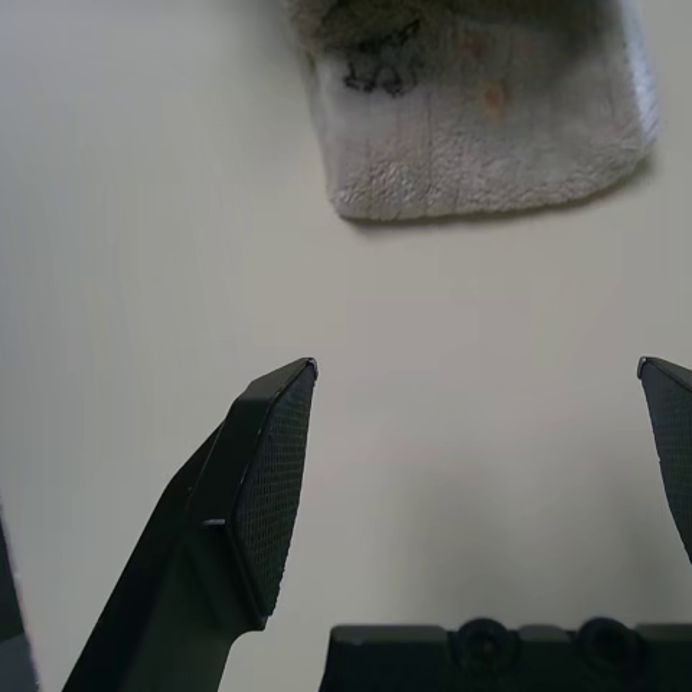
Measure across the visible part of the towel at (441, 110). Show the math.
Actual size ≈ 16.3 cm
Edges: (312, 110), (656, 110)
Size in the image = 656 − 312 = 344 px
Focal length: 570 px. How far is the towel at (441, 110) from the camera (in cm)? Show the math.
Distance from the camera = focal length × actual size / size in the image = 570 × 16.3 / 344 = 27.0 cm
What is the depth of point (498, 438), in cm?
25.1
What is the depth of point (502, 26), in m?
0.27
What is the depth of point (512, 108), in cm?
26.4
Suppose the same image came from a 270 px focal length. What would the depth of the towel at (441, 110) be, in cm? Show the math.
Distance from the camera = focal length × actual size / size in the image = 270 × 16.3 / 344 = 12.8 cm
